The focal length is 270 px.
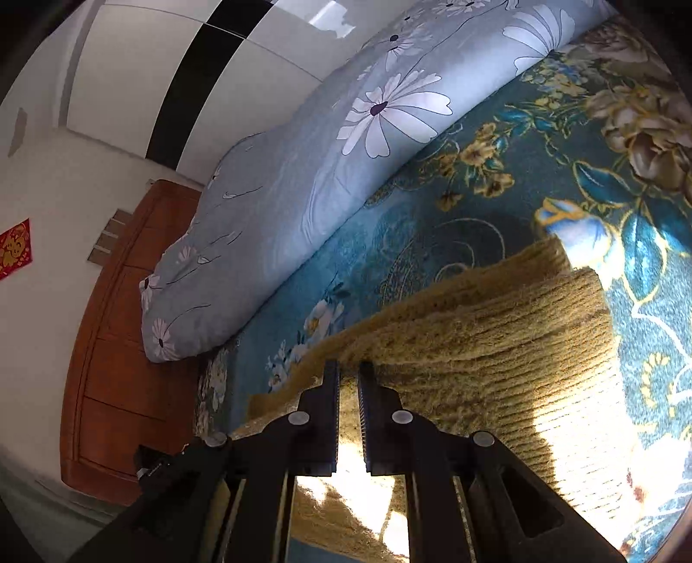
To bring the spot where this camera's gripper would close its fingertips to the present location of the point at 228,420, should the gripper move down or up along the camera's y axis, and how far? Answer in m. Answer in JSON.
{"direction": "down", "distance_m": 0.262}

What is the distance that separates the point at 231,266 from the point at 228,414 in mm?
395

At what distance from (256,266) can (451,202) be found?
38.6cm

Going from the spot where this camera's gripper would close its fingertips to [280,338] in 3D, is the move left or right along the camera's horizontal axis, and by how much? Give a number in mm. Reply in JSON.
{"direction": "left", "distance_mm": 116}

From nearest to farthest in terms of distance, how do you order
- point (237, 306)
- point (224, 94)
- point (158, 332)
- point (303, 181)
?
point (303, 181), point (237, 306), point (158, 332), point (224, 94)

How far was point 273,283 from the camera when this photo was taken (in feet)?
1.646

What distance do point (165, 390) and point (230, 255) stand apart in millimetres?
620

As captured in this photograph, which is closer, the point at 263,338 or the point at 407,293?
the point at 407,293

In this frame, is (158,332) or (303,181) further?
(158,332)

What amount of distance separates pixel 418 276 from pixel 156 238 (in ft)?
4.459

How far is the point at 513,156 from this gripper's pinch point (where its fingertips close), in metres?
0.238

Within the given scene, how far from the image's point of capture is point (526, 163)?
174 millimetres

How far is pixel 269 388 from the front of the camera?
0.429m

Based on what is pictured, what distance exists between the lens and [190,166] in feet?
4.703

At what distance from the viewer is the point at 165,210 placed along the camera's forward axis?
1178mm

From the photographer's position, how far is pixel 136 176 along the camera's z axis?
122.6 centimetres

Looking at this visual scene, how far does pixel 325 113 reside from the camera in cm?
55.4

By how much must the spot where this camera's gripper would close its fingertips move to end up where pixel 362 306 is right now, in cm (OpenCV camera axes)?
(1.8, -2.7, 17.0)

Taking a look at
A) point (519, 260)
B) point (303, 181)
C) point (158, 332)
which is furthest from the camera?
point (158, 332)

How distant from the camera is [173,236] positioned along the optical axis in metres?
1.142

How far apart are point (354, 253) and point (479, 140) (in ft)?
0.696

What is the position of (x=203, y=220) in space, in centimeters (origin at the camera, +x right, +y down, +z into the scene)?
(-55.4, -30.4, 90.1)

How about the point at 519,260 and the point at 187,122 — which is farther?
the point at 187,122

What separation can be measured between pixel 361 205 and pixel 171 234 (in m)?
1.227

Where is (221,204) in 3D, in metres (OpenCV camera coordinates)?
(-0.474, -0.358, 0.891)

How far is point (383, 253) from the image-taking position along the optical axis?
11.74 inches

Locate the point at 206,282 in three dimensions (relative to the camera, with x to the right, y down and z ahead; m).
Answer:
(-0.435, -0.048, 0.754)
